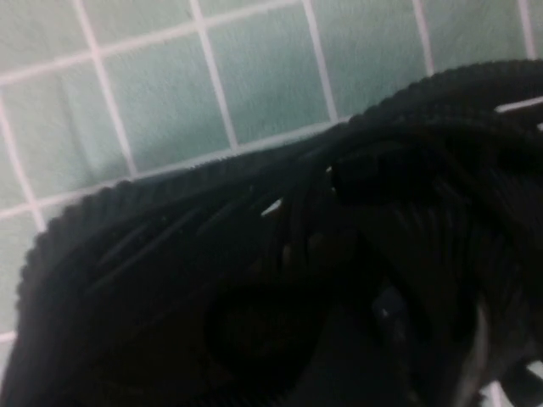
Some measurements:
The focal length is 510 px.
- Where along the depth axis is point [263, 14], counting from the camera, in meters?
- 0.205m
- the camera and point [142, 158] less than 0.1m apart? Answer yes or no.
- No
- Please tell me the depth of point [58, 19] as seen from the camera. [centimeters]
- 20.2cm
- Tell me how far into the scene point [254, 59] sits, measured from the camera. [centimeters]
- 20.8cm
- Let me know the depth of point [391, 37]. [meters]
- 0.208m
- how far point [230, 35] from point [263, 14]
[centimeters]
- 1.5cm
